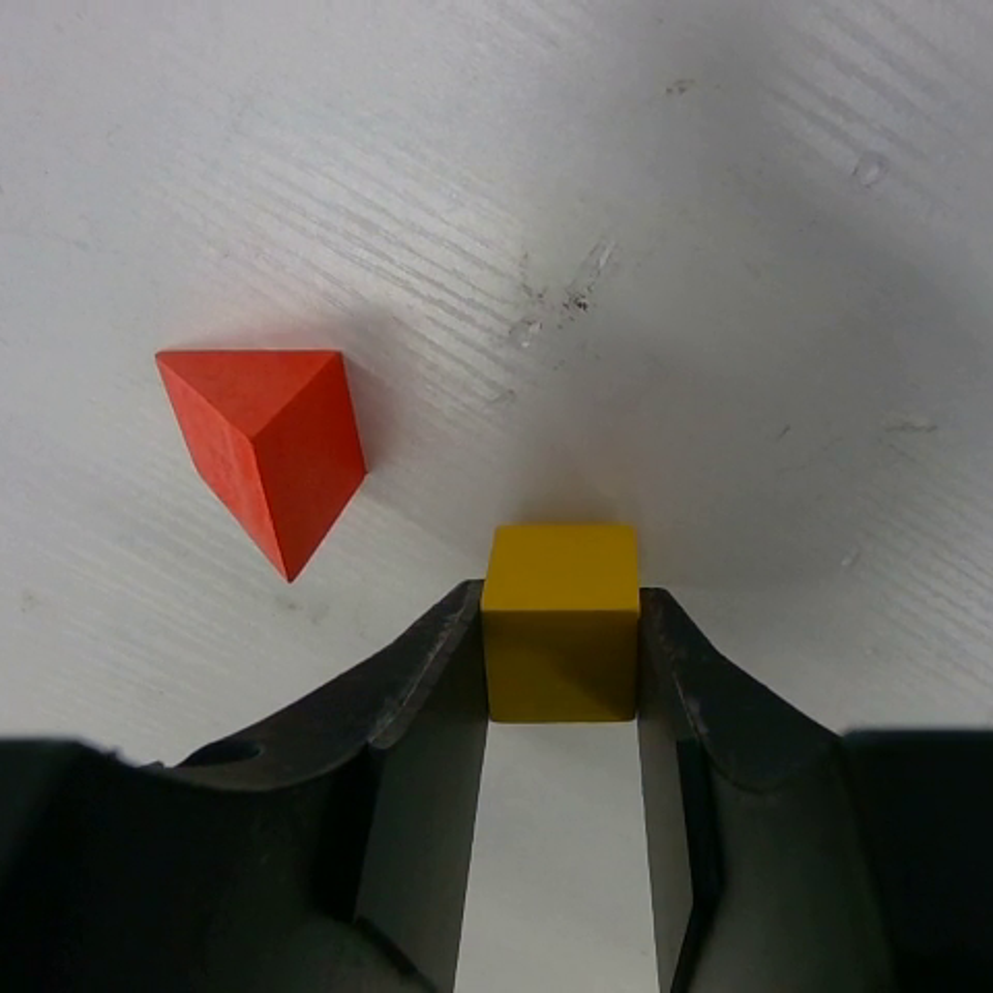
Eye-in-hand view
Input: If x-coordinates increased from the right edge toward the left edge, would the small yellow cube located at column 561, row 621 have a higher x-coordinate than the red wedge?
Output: no
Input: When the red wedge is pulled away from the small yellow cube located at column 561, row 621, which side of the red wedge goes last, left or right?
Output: right
